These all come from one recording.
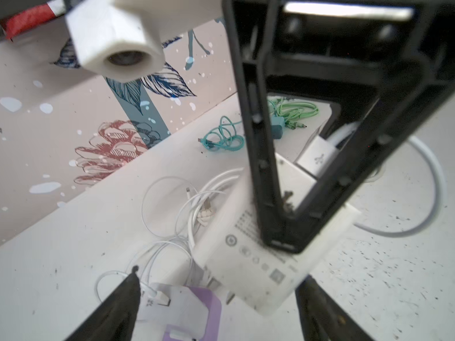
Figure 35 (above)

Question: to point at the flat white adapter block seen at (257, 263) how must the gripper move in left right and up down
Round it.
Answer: right: 2 cm, then up: 2 cm

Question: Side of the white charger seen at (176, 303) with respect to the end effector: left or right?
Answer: left

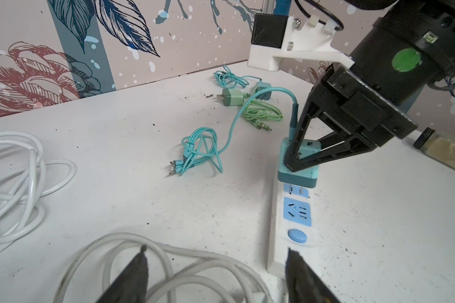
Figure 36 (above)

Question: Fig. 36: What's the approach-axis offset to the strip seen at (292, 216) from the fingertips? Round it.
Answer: 13 cm

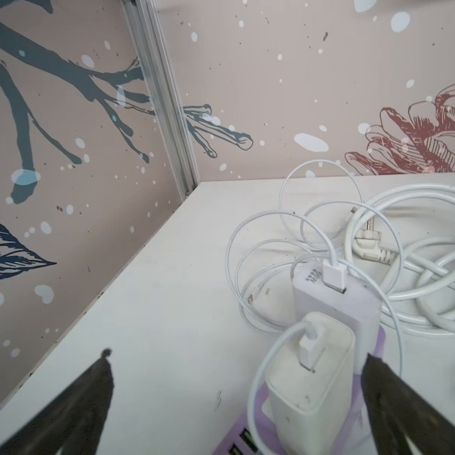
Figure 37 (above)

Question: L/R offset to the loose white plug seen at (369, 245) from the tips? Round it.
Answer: right: 15 cm

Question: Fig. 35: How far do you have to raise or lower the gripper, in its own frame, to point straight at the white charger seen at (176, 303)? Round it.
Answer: down: 9 cm

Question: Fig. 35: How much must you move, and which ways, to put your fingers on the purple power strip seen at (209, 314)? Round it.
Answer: left: 0 cm, then down: 14 cm, then forward: 6 cm

